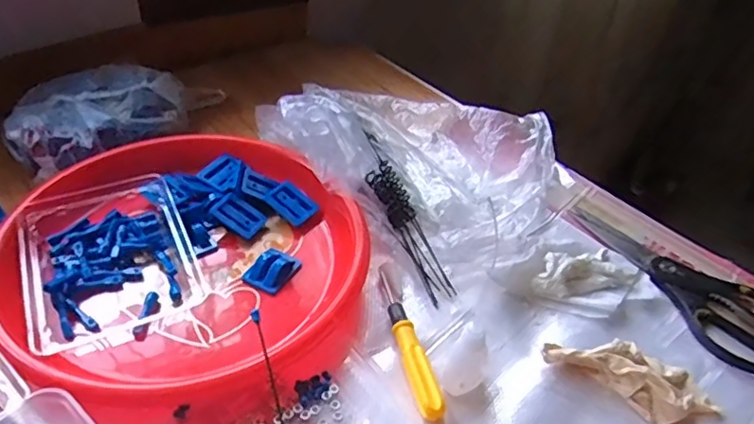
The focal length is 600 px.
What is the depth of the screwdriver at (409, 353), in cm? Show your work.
Edges: (379, 268), (437, 421)
Actual span parallel to the image plane ≈ 12.6 cm
Apparent span = √((437 − 379)² + (421 − 268)²) = 164 px
Depth = focal length × actual span ÷ apparent span = 600 × 12.6 ÷ 164 = 46.1 cm
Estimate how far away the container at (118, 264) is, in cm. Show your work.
Edges: (18, 247), (218, 247)
Actual span parallel to the image plane ≈ 16.3 cm
Apparent span = 218 − 18 = 200 px
Depth = focal length × actual span ÷ apparent span = 600 × 16.3 ÷ 200 = 48.9 cm
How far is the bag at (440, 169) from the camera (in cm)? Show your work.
Edges: (259, 134), (554, 171)
Actual span parallel to the image plane ≈ 28.5 cm
Apparent span = √((554 − 259)² + (171 − 134)²) = 297 px
Depth = focal length × actual span ÷ apparent span = 600 × 28.5 ÷ 297 = 57.6 cm
